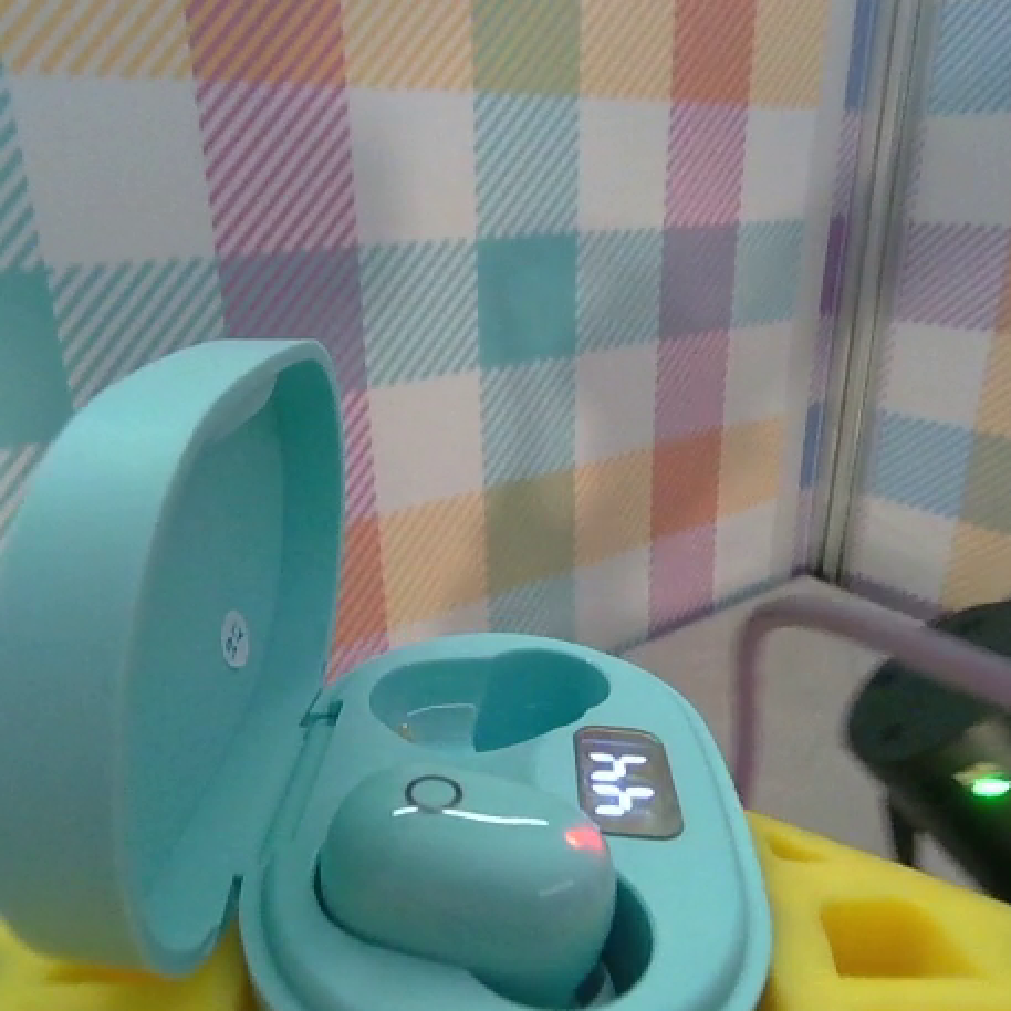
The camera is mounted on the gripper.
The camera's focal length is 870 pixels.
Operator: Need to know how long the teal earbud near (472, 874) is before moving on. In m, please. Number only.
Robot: 0.021
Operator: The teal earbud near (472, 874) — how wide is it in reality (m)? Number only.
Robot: 0.014
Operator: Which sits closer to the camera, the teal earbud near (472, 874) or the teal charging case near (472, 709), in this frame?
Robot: teal earbud
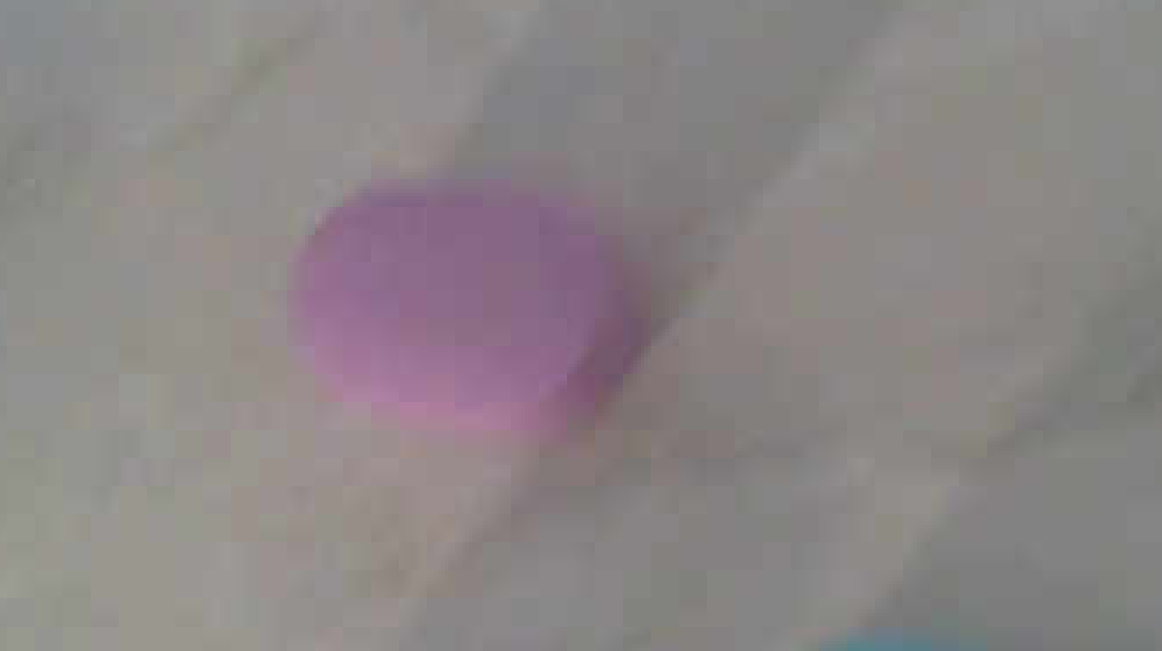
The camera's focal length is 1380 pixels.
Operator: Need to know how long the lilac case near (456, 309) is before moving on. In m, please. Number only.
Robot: 0.061
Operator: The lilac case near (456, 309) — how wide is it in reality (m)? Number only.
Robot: 0.041
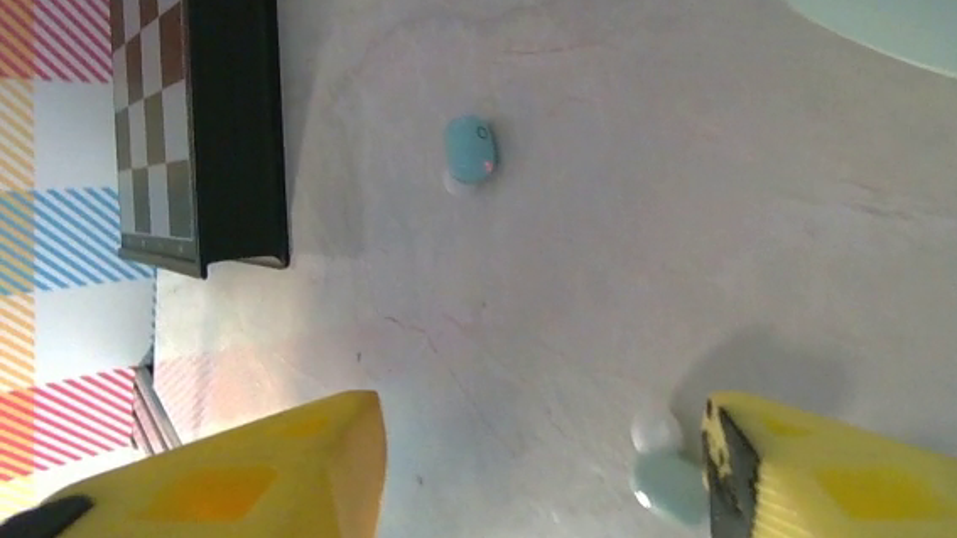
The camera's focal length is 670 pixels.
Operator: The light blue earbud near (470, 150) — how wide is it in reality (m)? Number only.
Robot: 0.016
